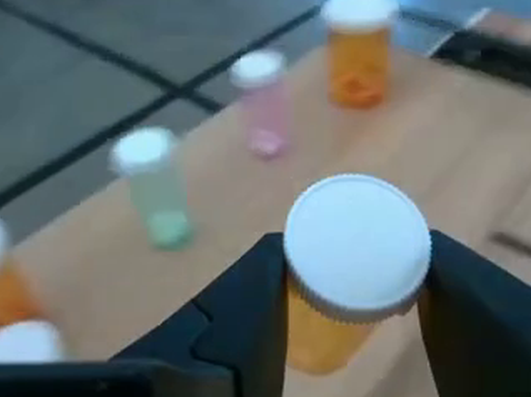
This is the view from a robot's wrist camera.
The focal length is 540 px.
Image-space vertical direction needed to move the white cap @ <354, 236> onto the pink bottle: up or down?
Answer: up
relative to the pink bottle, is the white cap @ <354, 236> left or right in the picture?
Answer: right
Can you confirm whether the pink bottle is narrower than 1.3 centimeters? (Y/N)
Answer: N
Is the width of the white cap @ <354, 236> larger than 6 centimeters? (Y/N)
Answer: N
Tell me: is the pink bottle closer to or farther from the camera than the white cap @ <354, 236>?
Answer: farther
